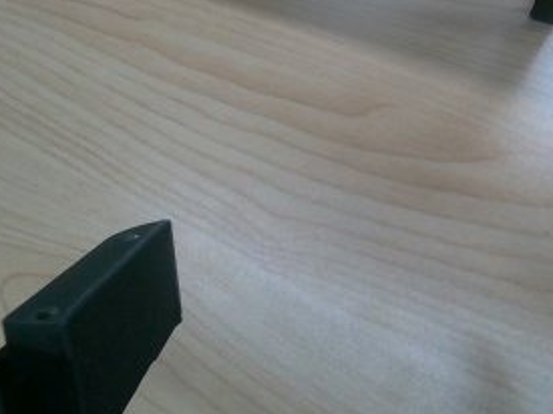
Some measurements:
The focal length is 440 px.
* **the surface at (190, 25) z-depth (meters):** 0.223
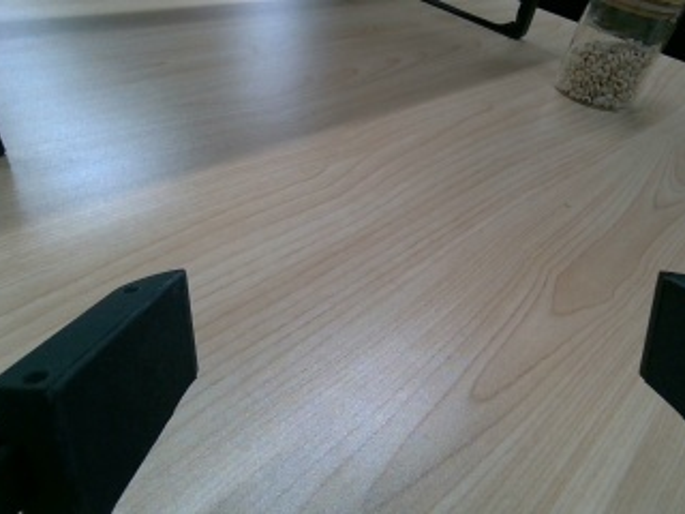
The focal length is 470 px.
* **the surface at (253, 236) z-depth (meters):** 0.240
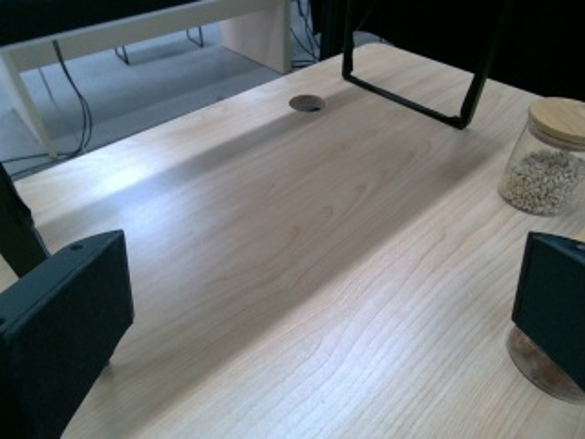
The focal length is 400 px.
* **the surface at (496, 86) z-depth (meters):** 0.544
